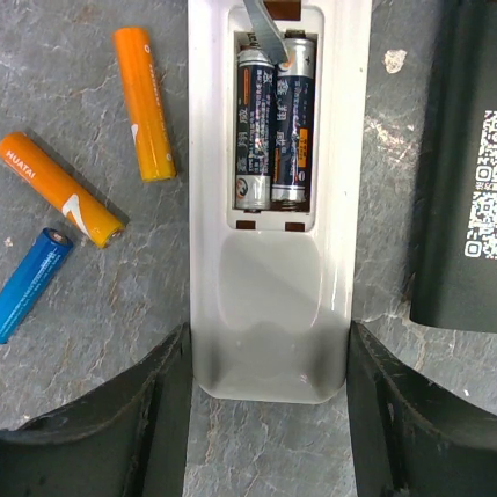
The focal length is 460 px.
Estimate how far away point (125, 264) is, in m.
0.15
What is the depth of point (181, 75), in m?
0.14
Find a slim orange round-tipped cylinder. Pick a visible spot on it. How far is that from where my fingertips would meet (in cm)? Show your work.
Where the fingertips would meet: at (272, 338), depth ≈ 14.9 cm
Slim orange round-tipped cylinder: at (131, 39), depth ≈ 12.7 cm
Ahead = object depth - fingertip depth = 12.7 - 14.9 = -2.2 cm
Right of the fingertips ≈ -3.9 cm
Down from the fingertips ≈ -8.7 cm
Distance = sqrt(ahead^2 + right^2 + down^2) = sqrt((-2.2)^2 + (-3.9)^2 + (-8.7)^2) = 9.8 cm
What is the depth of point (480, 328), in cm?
13.5
